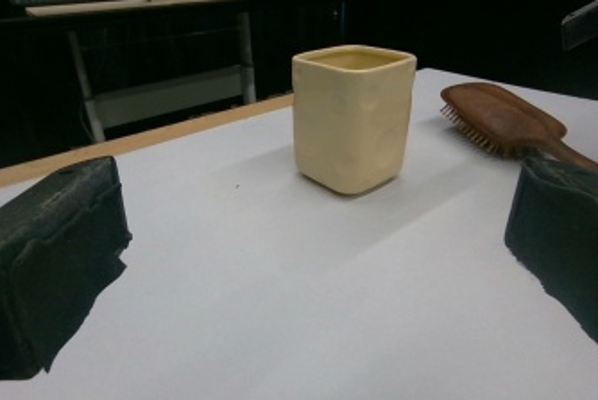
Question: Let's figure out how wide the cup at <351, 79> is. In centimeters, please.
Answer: Around 9.7 cm

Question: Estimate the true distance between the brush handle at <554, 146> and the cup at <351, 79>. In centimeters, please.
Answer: Around 21.0 cm

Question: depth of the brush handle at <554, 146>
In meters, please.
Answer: Around 0.350 m

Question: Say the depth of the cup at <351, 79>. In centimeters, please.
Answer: Around 28.3 cm

